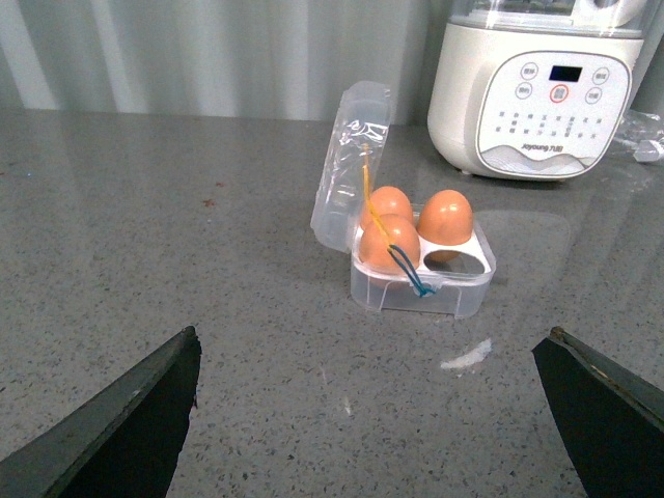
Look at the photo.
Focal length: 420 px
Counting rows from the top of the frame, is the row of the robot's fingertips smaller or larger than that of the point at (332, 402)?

smaller

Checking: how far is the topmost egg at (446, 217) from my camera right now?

11.7 inches

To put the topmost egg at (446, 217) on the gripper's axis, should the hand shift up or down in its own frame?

down

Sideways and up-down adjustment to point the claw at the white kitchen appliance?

7.7 inches right and 0.7 inches up

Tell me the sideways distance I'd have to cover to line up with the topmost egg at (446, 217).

2.9 inches right

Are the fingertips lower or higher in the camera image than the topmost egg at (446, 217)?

lower

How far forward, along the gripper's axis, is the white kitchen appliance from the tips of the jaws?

14.6 inches

